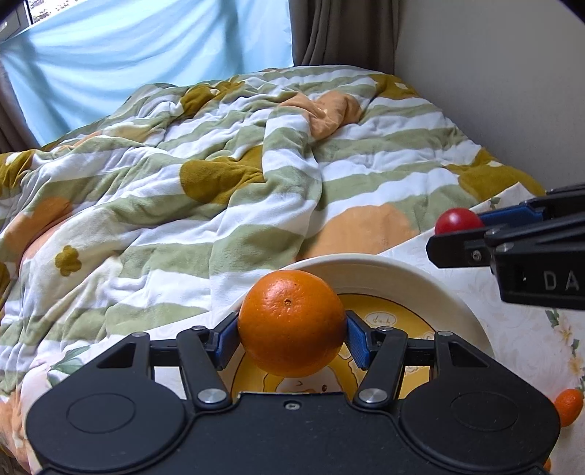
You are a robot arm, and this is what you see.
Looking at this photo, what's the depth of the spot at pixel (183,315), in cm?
35.9 cm
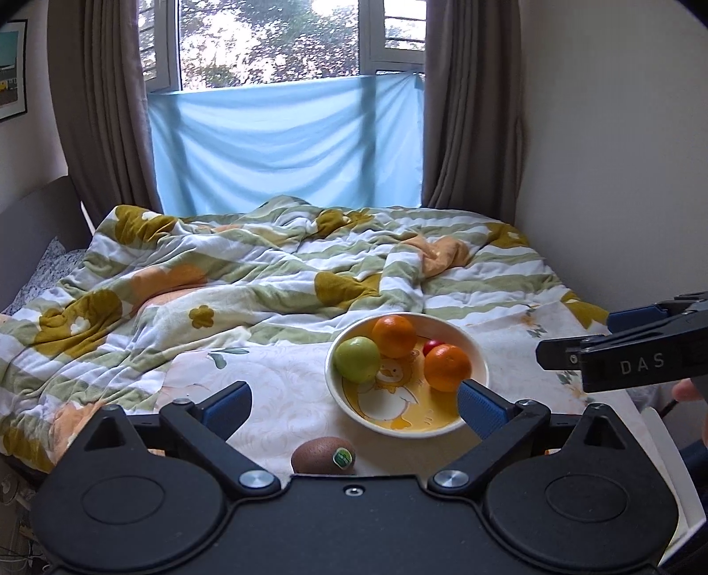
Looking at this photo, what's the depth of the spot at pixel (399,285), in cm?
79.9 cm
